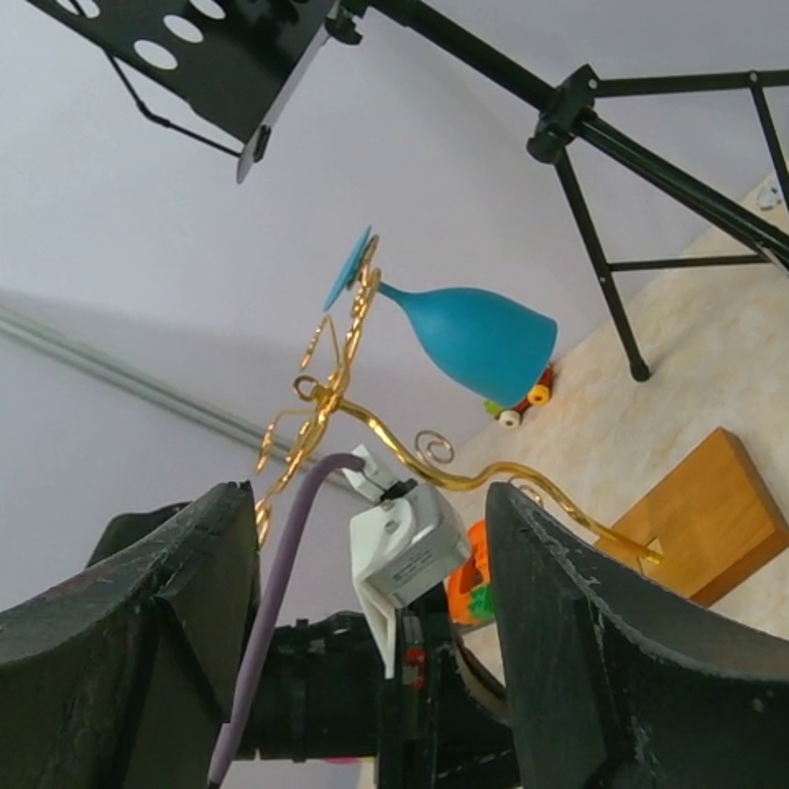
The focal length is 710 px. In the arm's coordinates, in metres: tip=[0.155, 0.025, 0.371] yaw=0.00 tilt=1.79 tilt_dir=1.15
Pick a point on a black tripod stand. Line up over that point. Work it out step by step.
Black tripod stand: at (258, 41)
Going straight down, the gripper lands: right of the image
Gap right in the image ≈ 0.061 m, after correcting for the viewing angle (in raw pixels, the point is left of the landing spot)
Gap up in the image ≈ 0.347 m
Image right, in the arm's axes = (cos(yaw), sin(yaw)) = (cos(0.00), sin(0.00)) = (1.000, 0.000)
Image up, in the arm's axes = (-sin(yaw), cos(yaw)) = (0.000, 1.000)
Move = gap right × image right + gap up × image up = 0.061 × (1.000, 0.000) + 0.347 × (0.000, 1.000) = (0.061, 0.347) m
Target = tip + move = (0.155, 0.025) + (0.061, 0.347) = (0.216, 0.372) m
Distance to move = √(0.061² + 0.347²) = 0.352 m
Lined up already (within 0.02 m)? 0.352 ≥ 0.02, so no
